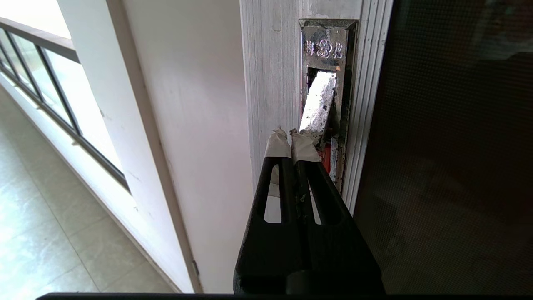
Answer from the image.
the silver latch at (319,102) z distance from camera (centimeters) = 13
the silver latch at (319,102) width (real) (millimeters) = 12
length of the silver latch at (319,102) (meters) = 0.03
